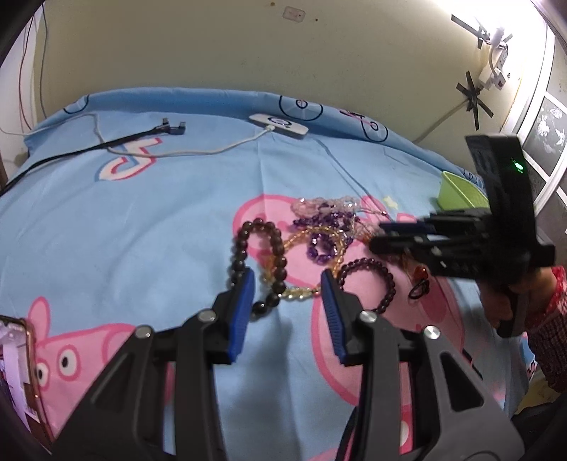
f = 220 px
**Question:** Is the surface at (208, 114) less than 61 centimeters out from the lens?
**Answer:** Yes.

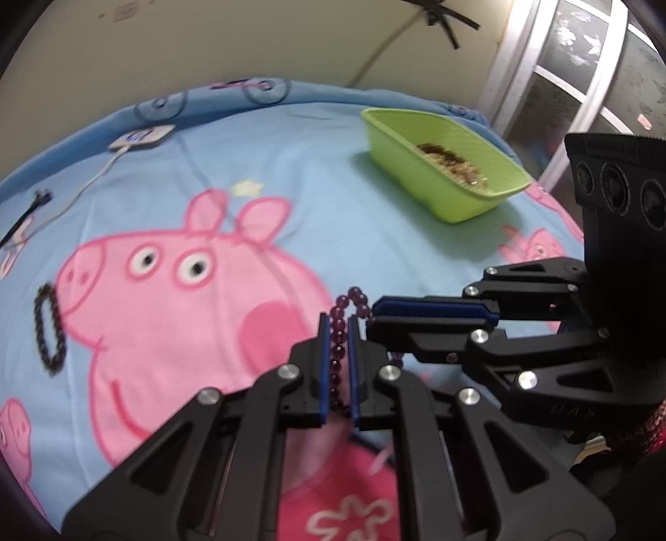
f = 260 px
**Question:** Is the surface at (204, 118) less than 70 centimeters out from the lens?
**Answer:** Yes.

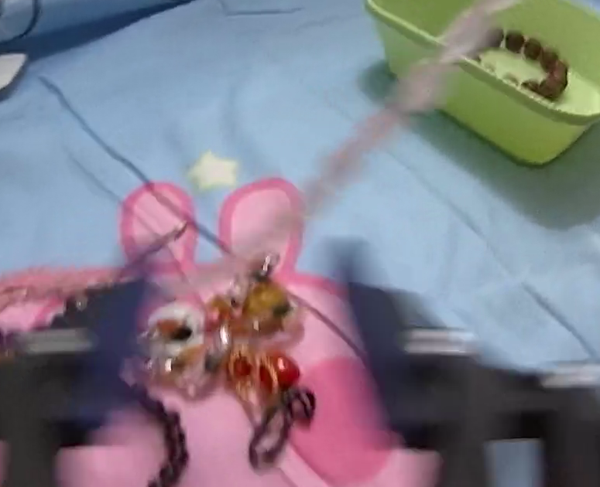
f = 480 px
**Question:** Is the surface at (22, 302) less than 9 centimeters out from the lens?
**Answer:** No.

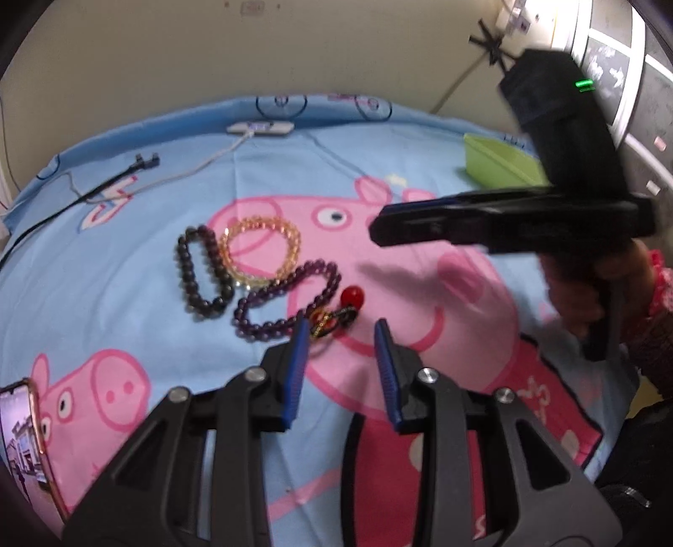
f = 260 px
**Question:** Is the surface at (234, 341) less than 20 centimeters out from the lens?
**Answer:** Yes.

